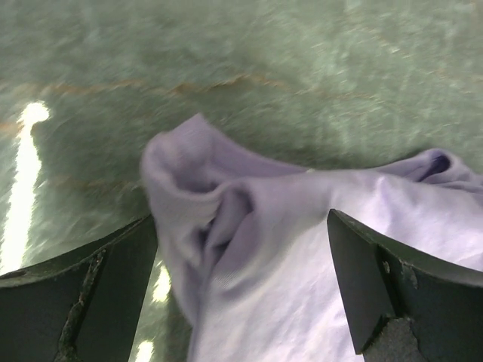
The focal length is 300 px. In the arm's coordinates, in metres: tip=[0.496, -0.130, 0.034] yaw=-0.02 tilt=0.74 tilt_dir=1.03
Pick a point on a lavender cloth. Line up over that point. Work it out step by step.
Lavender cloth: pixel (240, 215)
Spot straight below the gripper: (242, 218)
Error right in the picture: about -0.007 m
Error up in the picture: about 0.008 m
Picture right, in the arm's axes = (cos(yaw), sin(yaw)) = (cos(-0.02), sin(-0.02)) = (1.000, -0.020)
Picture up, in the arm's axes = (-sin(yaw), cos(yaw)) = (0.020, 1.000)
Move = error right * picture right + error up * picture up = -0.007 * (1.000, -0.020) + 0.008 * (0.020, 1.000) = (-0.007, 0.008) m
New position = tip + move = (0.496, -0.130) + (-0.007, 0.008) = (0.489, -0.122) m
Distance to move = sqrt((-0.007)^2 + 0.008^2) = 0.011 m
Already lined up (within 0.02 m)? 0.011 < 0.02, so yes
